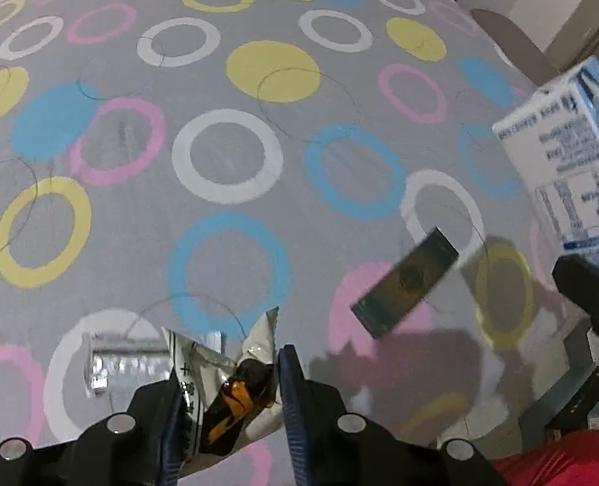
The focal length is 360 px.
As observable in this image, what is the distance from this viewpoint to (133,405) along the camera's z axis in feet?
0.257

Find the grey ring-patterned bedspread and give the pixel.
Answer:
(134,235)

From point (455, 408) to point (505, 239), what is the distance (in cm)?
19.4

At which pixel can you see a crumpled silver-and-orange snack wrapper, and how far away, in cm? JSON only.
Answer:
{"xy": [234, 388], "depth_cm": 9.3}

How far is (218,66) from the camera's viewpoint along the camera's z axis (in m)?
0.375

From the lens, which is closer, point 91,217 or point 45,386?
point 45,386

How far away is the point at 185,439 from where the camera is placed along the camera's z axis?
8.1cm

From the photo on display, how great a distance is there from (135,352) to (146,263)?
77 millimetres

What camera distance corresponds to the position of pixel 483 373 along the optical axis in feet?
0.985

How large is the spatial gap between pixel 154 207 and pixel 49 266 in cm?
10.6

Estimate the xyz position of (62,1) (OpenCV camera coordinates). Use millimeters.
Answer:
(-357, -408, 395)

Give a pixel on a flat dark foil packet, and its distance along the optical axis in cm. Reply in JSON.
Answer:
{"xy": [405, 282], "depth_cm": 29.3}

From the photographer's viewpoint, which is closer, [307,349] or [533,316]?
[307,349]

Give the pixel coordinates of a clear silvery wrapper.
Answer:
(122,361)

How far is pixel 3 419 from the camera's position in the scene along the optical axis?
0.189 m

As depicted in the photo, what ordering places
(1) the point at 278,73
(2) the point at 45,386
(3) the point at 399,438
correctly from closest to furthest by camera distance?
(2) the point at 45,386, (3) the point at 399,438, (1) the point at 278,73

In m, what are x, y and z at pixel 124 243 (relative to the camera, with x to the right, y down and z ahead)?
(-0.144, 0.000, 0.275)

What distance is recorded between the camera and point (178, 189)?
0.305 metres

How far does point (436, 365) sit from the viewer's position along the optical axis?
0.955ft

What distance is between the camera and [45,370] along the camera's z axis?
0.216 metres

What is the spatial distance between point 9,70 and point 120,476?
513 mm
